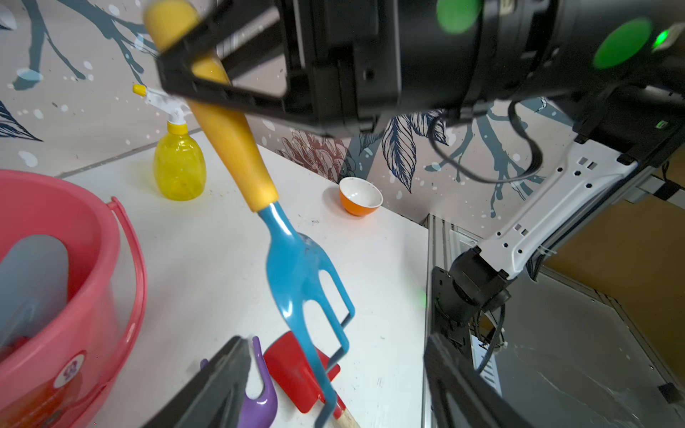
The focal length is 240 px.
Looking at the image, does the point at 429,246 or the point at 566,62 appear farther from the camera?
the point at 429,246

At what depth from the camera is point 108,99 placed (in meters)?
0.519

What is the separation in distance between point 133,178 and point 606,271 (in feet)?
3.904

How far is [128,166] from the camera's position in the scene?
51.5cm

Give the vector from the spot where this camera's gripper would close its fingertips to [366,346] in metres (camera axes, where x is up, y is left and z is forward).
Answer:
(-0.153, -0.045, 0.287)

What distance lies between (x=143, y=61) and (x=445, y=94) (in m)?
0.730

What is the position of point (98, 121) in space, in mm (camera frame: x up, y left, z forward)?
(175, 513, 514)

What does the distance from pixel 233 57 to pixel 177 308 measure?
340 mm

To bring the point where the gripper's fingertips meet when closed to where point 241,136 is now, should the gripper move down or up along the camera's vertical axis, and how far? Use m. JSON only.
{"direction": "up", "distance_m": 0.084}

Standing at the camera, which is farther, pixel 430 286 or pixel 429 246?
pixel 429 246

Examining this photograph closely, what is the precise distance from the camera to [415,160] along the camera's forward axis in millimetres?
685

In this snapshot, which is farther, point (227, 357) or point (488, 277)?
point (488, 277)

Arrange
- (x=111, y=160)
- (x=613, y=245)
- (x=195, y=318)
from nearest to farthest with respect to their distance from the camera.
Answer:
(x=195, y=318), (x=111, y=160), (x=613, y=245)

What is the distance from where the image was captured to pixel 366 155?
727 mm

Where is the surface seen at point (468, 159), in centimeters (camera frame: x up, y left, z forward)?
(12.3, -34.6, 64.1)

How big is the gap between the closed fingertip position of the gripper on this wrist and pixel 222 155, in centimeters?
9.8

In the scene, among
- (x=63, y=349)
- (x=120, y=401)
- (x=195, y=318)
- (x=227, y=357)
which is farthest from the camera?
(x=195, y=318)

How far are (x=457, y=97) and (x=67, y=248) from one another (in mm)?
358

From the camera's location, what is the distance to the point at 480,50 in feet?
0.283

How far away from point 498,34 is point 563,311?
753 millimetres

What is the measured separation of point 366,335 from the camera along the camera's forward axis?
0.395 meters

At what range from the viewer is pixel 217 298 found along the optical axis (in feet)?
1.201

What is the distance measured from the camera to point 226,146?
0.386 ft

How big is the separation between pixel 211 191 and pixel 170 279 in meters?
0.219

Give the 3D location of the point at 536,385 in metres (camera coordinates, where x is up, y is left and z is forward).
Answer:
(-0.287, -0.345, 0.417)

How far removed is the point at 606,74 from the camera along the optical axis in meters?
0.093

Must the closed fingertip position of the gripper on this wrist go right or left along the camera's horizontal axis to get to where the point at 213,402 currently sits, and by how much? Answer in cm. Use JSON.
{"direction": "left", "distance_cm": 3.7}
